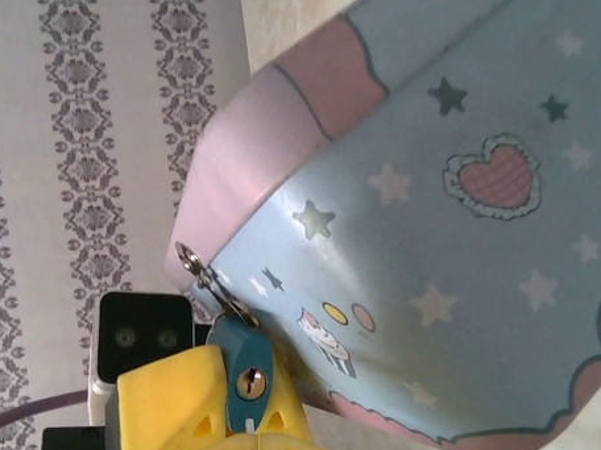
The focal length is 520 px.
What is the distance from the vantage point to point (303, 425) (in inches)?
5.33

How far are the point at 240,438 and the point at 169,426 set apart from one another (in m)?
0.048

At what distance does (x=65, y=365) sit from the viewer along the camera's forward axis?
1.939 ft

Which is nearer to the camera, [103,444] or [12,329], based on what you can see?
[103,444]

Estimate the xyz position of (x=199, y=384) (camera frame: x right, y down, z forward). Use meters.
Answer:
(-0.026, 0.041, 0.129)

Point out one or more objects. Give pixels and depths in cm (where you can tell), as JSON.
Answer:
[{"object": "tin", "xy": [471, 205]}, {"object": "key", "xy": [249, 424]}, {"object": "padlock", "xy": [243, 362], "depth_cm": 12.7}]

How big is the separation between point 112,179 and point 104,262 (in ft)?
0.336

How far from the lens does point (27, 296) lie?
58.4 centimetres

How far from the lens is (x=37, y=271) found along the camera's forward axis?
0.590 m

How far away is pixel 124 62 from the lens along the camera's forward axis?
641 mm

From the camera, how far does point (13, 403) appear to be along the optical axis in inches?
22.45

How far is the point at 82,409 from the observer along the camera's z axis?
1.946 ft

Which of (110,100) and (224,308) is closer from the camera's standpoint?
(224,308)

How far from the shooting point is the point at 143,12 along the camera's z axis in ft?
2.142

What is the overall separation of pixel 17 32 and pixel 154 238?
0.293 metres

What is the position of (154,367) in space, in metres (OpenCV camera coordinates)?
(-0.040, 0.039, 0.136)

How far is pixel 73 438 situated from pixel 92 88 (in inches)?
21.37

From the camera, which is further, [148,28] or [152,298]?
[148,28]
